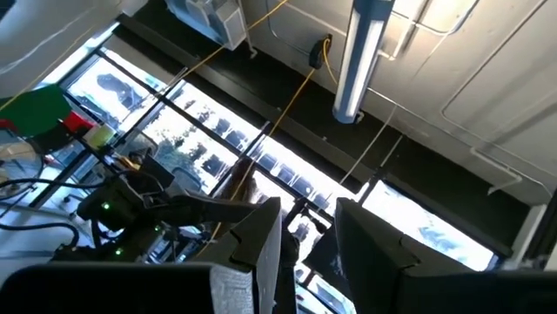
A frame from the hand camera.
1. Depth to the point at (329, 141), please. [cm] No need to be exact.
Looks like 351 cm.
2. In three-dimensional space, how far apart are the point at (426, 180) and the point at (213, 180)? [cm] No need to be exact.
About 256 cm.
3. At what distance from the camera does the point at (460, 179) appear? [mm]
About 3341 mm from the camera.
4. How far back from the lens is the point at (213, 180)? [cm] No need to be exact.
Roughly 348 cm from the viewpoint.
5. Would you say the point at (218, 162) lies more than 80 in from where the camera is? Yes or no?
yes
